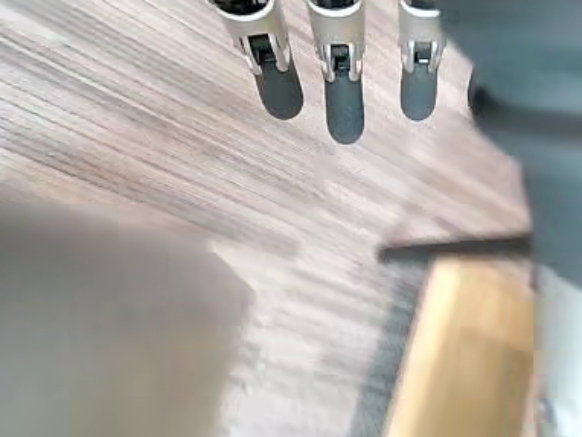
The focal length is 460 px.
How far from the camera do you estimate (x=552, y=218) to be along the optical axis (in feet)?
0.196

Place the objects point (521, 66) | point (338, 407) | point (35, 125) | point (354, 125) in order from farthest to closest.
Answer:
point (338, 407), point (35, 125), point (354, 125), point (521, 66)

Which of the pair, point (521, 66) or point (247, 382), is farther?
point (247, 382)

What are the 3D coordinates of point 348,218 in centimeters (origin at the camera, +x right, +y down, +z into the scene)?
(7.5, 0.0, 59.5)

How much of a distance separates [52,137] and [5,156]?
0.133ft

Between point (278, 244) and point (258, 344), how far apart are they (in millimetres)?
114

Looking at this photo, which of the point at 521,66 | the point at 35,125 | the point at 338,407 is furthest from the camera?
the point at 338,407

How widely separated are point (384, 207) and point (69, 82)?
1.250 feet

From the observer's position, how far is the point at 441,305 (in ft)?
1.648

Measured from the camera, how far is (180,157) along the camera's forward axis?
52.9cm

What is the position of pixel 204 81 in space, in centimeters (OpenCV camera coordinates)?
(-9.4, -15.6, 54.3)

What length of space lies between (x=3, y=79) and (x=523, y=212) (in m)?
0.698

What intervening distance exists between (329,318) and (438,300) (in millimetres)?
138

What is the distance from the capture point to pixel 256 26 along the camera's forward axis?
134mm

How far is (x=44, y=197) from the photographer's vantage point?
0.483m

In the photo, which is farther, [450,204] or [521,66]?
[450,204]

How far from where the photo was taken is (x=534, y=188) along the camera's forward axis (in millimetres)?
61

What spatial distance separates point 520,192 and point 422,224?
0.215m

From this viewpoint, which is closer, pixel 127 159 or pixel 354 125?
pixel 354 125

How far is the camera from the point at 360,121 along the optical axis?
0.555 feet

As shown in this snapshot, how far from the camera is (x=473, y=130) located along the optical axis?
68.6 centimetres

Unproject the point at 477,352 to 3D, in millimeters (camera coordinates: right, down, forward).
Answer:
(216, 156, 512)

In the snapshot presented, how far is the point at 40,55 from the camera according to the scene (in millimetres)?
491
